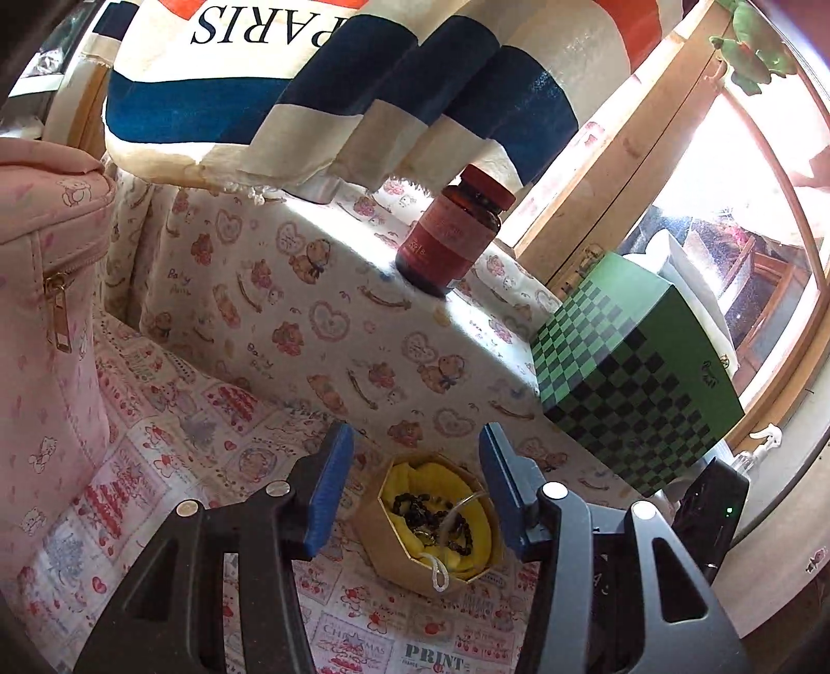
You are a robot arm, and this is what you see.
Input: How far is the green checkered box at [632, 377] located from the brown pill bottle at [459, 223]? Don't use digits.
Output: seventeen centimetres
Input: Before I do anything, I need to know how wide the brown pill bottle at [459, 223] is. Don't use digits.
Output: five centimetres
